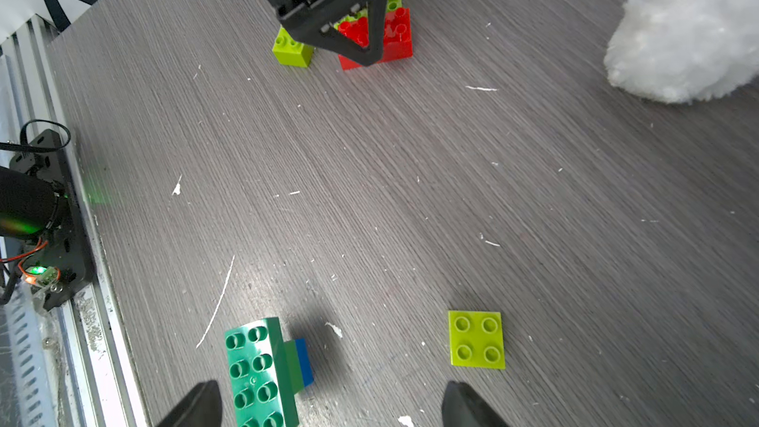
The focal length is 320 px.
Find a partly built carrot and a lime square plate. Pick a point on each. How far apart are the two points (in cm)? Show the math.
Partly built carrot: at (263, 382), depth ≈ 19.3 cm
Lime square plate: at (476, 339), depth ≈ 20.2 cm
Difference across the image ≈ 13.4 cm
Depth difference = 20.2 - 19.3 = 0.9 cm
Distance = √(difference across the image² + depth difference²) = √(13.4² + 0.9²) = 13.4 cm
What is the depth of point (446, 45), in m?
0.28
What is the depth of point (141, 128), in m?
0.36
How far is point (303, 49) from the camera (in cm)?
29.5
